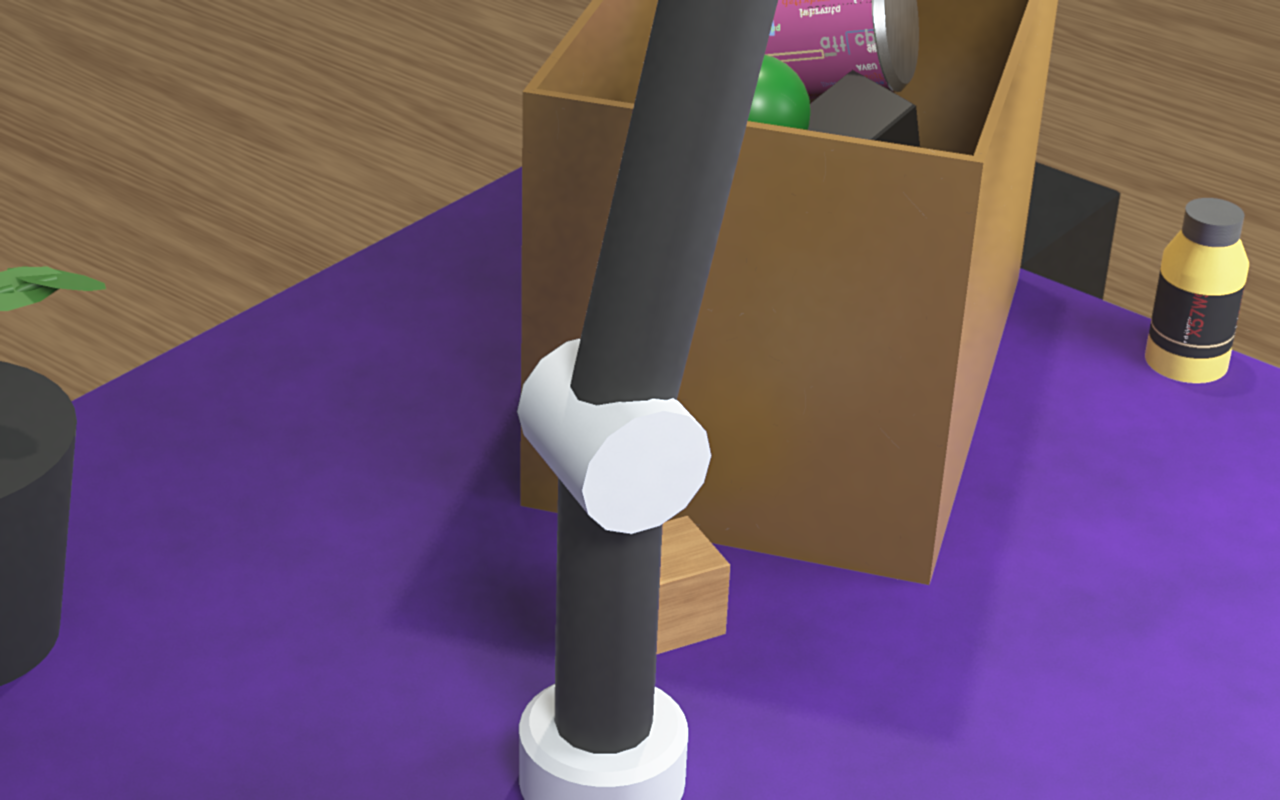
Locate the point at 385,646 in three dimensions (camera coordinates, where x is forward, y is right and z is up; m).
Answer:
(1.018, -0.113, -0.109)

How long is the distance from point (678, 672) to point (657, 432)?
0.709 feet

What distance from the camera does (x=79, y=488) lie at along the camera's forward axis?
111.0cm

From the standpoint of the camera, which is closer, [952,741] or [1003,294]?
[952,741]

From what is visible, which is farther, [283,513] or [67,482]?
[283,513]

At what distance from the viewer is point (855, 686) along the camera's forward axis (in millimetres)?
1005

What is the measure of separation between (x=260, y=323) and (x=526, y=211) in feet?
0.899

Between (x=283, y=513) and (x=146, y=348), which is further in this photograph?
(x=146, y=348)

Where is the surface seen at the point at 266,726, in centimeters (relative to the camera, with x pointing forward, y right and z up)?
(97.1, -15.8, -13.8)

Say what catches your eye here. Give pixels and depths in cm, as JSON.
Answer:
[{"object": "bottle", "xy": [1199, 294], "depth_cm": 119.4}]

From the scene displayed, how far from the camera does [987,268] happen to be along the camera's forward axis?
107.1 cm

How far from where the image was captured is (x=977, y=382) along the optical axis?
1.139 m

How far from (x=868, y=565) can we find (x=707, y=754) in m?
0.150

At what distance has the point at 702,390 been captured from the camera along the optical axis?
3.430ft

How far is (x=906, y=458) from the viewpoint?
1035 mm

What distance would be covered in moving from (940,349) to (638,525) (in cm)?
21.6

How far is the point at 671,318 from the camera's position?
0.810 meters

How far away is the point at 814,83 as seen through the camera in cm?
116.5
